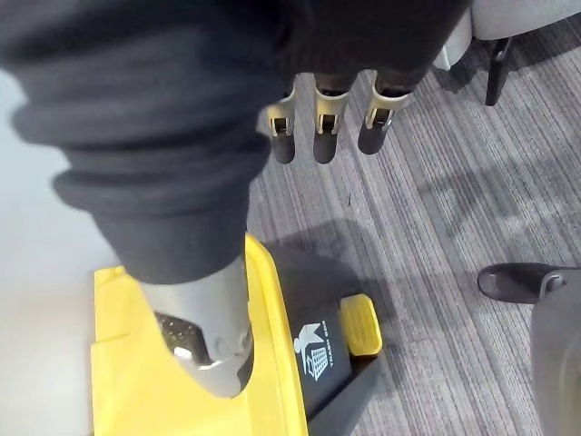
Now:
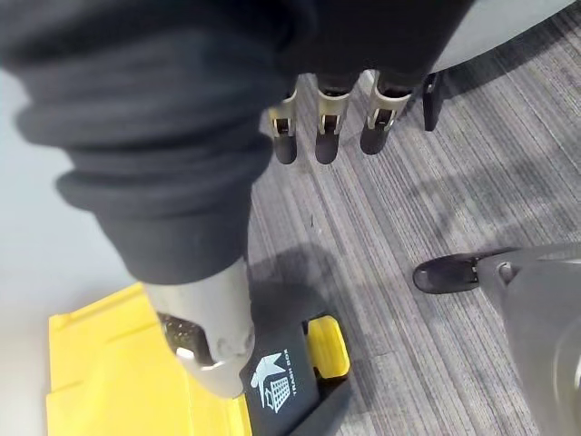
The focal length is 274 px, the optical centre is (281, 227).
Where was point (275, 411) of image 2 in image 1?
[315, 379]
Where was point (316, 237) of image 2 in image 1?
[353, 216]
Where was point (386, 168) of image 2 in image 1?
[437, 145]
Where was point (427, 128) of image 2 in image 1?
[487, 102]
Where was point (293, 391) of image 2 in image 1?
[330, 363]
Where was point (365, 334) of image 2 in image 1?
[401, 319]
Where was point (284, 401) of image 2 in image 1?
[323, 370]
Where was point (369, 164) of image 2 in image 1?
[417, 141]
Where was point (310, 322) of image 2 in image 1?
[342, 299]
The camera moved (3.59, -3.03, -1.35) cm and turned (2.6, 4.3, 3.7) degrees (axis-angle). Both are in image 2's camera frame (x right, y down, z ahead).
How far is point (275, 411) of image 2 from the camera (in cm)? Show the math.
Match in image 1: (315, 379)
Lens distortion: small
Corrected for the turn = (315, 379) rotated by (-2.6, -4.3, -3.7) degrees = (305, 392)
Parallax in x = 305 - 275 = 30 px
Pixels from centre = 305 - 281 = 24 px
Depth = (focal length * move right - pixels from centre * move ahead) / parallax = (274 * 3.59 - 24 * (-1.35)) / 30 = (983.66 - (-32.4)) / 30 = 1016.06 / 30 = 33.9 cm
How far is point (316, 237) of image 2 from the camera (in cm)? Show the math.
Match in image 1: (353, 216)
Lens distortion: small
Corrected for the turn = (353, 216) rotated by (-2.6, -4.3, -3.7) degrees = (331, 225)
Parallax in x = 331 - 316 = 15 px
Pixels from centre = 331 - 281 = 50 px
Depth = (focal length * move right - pixels from centre * move ahead) / parallax = (274 * 3.59 - 50 * (-1.35)) / 15 = (983.66 - (-67.5)) / 15 = 1051.16 / 15 = 70.1 cm
